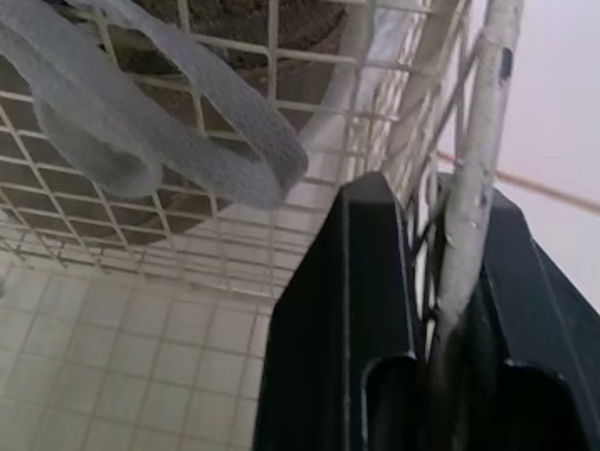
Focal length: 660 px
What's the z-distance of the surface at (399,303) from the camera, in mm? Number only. 65
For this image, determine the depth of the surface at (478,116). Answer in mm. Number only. 65
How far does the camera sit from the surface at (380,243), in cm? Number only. 7.2
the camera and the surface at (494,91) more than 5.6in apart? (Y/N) N
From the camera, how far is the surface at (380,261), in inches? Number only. 2.7
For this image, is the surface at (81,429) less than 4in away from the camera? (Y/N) N
